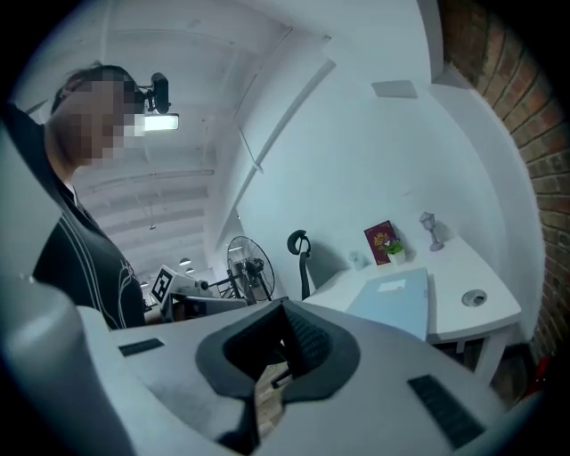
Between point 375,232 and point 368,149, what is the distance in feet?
1.585

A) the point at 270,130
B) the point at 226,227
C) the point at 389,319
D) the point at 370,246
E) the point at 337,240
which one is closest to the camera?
the point at 389,319

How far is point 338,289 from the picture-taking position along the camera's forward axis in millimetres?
641

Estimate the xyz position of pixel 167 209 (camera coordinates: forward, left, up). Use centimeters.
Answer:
(297.0, 322.1, 56.7)

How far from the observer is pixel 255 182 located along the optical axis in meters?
1.594

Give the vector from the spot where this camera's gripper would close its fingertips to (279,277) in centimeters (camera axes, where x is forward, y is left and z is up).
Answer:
(148.4, 6.9, -52.4)

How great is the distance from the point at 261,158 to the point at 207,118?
1.374 m

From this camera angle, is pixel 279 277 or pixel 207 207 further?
pixel 207 207

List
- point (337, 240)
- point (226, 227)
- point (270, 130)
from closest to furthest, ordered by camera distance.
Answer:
point (337, 240) → point (270, 130) → point (226, 227)

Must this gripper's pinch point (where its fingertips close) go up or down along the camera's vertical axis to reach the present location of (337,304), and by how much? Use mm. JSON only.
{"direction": "down", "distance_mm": 250}

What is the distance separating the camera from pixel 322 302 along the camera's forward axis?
22.47 inches

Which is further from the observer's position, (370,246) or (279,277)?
(279,277)

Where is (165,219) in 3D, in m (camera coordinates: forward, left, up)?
(3.055, 3.407, 0.308)

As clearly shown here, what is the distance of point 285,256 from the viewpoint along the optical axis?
140.9 cm

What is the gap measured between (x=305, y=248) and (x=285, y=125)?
3.684 feet

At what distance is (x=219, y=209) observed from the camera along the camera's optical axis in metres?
2.738

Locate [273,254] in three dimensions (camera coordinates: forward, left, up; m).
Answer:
(1.574, 0.137, -0.285)

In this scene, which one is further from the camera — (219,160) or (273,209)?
(219,160)

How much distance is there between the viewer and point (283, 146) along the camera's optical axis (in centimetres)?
112.5

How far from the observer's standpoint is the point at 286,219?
50.85 inches

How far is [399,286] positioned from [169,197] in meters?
4.156

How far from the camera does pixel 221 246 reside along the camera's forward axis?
3715 millimetres

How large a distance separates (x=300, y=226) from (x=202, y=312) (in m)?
1.048

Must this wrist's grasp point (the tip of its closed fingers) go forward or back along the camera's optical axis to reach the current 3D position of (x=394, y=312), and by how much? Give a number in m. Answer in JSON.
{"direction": "forward", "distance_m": 0.142}

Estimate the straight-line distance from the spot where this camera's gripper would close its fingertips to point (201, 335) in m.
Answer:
0.064

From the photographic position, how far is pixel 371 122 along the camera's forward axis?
1.876 feet

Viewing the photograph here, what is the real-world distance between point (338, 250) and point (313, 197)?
1.452 feet
